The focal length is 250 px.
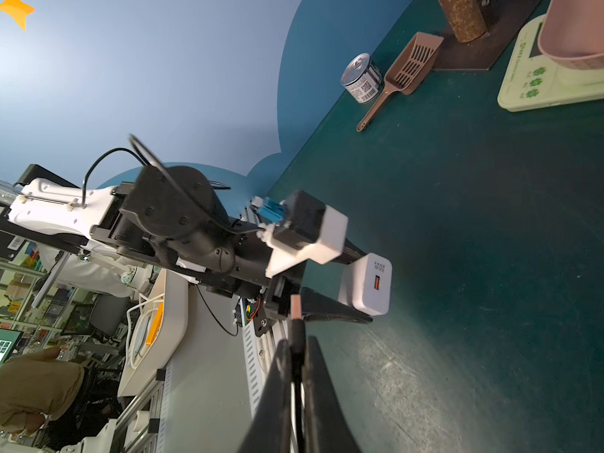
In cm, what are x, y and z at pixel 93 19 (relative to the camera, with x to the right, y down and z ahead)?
(-42.5, -39.3, 47.8)

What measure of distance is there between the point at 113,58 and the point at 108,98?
0.084m

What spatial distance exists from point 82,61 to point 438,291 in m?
0.777

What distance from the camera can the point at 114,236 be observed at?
27.2 centimetres

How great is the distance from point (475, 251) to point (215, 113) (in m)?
0.620

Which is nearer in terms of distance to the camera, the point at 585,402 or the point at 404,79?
the point at 585,402

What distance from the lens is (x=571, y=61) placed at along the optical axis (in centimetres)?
25.2

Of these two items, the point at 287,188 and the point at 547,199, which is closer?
the point at 547,199

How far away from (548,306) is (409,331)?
0.133 m

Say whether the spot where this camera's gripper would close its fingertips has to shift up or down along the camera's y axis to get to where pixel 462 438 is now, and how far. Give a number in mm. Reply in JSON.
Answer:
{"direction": "down", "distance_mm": 140}

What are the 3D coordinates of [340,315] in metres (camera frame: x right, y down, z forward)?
(0.032, 0.069, 0.221)

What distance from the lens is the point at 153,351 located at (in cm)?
72.0

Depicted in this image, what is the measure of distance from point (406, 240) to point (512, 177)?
0.454ft

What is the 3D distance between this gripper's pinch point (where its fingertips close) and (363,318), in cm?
14.9

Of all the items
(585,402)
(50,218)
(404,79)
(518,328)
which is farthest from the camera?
(404,79)

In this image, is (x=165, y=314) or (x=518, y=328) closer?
(x=518, y=328)

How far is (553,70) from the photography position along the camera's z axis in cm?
29.9

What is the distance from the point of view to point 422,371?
0.300 metres

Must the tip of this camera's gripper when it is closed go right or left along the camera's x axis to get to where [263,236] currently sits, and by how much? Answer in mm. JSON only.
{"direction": "left", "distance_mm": 25}

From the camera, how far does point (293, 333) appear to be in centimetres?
9.2

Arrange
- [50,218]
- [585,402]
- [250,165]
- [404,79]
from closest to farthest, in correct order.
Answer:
[585,402] → [50,218] → [404,79] → [250,165]

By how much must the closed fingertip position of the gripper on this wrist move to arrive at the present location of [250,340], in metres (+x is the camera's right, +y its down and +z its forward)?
(-0.106, 0.176, 0.445)

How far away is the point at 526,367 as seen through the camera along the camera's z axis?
24.2 cm

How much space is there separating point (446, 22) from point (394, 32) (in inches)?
5.92

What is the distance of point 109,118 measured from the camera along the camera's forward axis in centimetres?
58.2

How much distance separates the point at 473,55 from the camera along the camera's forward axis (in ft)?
1.334

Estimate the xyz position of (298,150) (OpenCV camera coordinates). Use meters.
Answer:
(-0.012, -0.211, 0.743)
